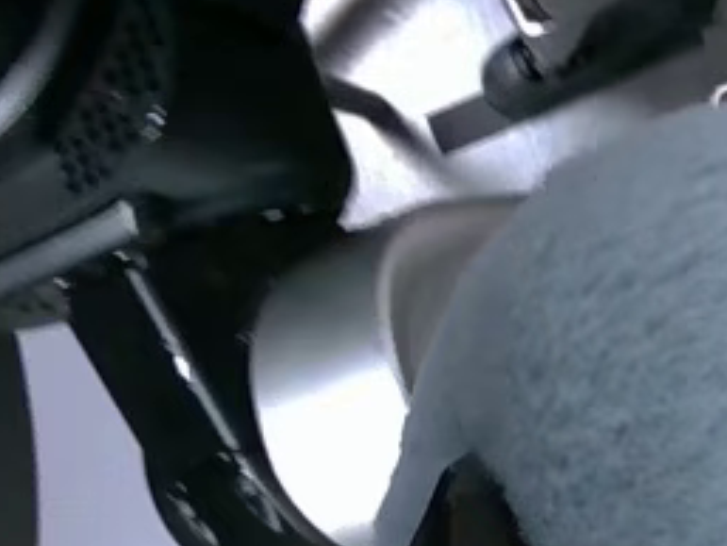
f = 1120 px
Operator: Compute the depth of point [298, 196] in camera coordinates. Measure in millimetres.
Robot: 282 millimetres
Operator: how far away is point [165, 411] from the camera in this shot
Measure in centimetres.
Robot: 27.4 centimetres
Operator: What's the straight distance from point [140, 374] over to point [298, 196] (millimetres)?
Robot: 58 millimetres
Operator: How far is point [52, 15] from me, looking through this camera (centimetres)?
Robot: 22.7 centimetres
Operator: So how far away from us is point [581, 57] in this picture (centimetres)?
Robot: 97.4 centimetres
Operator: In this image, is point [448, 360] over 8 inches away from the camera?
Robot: No
